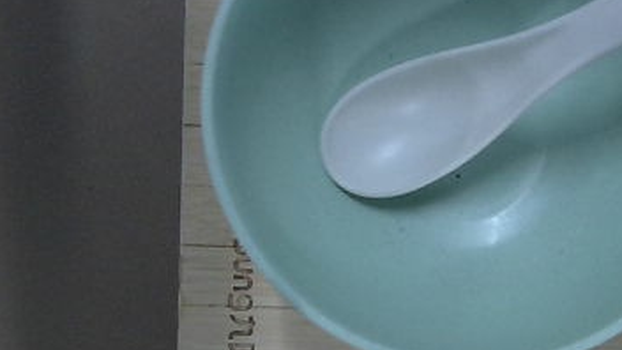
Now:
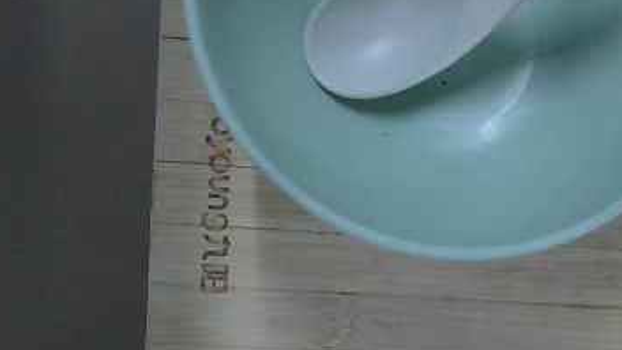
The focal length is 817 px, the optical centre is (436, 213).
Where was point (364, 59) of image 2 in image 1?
[380, 158]
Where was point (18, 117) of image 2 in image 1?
[49, 203]
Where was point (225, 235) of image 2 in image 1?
[250, 315]
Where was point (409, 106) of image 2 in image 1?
[425, 200]
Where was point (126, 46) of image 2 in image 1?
[151, 131]
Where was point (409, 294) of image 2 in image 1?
out of view
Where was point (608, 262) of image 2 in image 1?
out of view
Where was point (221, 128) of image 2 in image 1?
hidden
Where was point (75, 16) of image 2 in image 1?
[101, 104]
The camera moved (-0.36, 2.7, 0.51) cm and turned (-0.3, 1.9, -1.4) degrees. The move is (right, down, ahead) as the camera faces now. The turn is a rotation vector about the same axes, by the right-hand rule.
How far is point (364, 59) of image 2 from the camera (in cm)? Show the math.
In image 1: (380, 158)
Lens distortion: small
Corrected for the turn = (380, 158) rotated by (0.3, -1.9, 1.4) degrees = (354, 152)
Shift in y = 152 - 59 = 93 px
Pixels from centre = 152 - 213 = -61 px
Depth = (focal length × move down - pixels from centre × move ahead) / shift = (817 × 2.7 - (-61) × 0.51) / 93 = (2205.9 - (-31.11)) / 93 = 2237.01 / 93 = 24.1 cm
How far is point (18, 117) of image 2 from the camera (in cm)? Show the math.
In image 1: (49, 203)
Lens distortion: small
Corrected for the turn = (49, 203) rotated by (0.3, -1.9, 1.4) degrees = (16, 189)
Shift in y = 189 - 117 = 72 px
Pixels from centre = 189 - 213 = -24 px
Depth = (focal length × move down - pixels from centre × move ahead) / shift = (817 × 2.7 - (-24) × 0.51) / 72 = (2205.9 - (-12.24)) / 72 = 2218.14 / 72 = 30.8 cm
